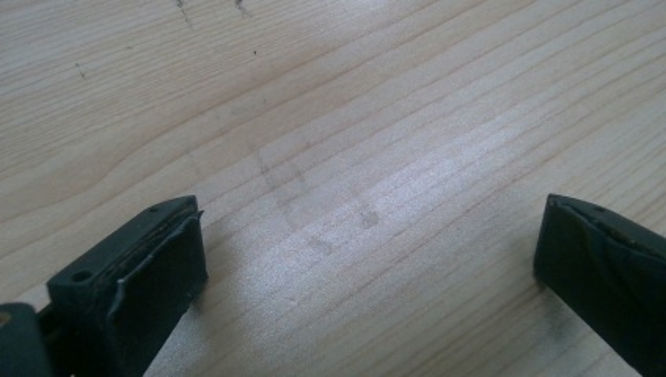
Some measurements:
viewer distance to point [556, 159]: 10.9 cm
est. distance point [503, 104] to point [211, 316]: 11.5 cm
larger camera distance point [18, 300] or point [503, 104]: point [503, 104]
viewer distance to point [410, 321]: 9.2 cm
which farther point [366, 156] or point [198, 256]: point [366, 156]
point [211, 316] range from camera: 9.3 cm
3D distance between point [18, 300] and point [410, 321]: 10.9 cm
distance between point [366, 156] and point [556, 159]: 6.1 cm
